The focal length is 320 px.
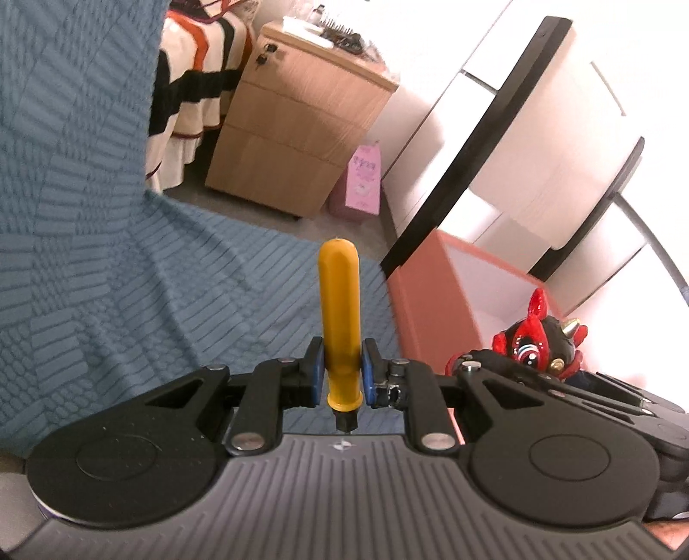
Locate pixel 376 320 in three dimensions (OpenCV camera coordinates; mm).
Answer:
(43, 67, 424)

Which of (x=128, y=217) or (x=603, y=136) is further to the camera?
(x=603, y=136)

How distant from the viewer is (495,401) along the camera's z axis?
7.2cm

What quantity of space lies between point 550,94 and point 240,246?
0.475 meters

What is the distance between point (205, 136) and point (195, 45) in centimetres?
49.2

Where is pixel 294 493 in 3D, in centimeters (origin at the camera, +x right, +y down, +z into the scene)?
(-0.8, 3.9, 4.5)

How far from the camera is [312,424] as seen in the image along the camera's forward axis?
0.290 m

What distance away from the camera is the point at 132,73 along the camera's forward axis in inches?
8.49

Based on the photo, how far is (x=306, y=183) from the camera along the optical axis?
102.7 centimetres

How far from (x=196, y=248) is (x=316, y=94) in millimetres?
648

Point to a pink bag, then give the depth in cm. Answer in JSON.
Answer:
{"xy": [364, 181], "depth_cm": 126.5}

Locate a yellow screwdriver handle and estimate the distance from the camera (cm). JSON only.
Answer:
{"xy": [339, 310], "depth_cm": 12.1}

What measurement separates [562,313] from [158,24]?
77.5 centimetres

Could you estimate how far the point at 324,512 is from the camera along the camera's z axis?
0.041 m

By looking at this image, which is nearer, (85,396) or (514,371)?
(514,371)

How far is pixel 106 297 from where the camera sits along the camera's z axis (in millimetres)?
265

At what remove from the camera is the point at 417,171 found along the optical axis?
4.190ft

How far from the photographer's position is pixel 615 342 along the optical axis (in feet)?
1.350

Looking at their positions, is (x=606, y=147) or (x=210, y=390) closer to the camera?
(x=210, y=390)

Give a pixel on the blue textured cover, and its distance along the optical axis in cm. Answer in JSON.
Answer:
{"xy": [172, 293], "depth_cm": 30.8}
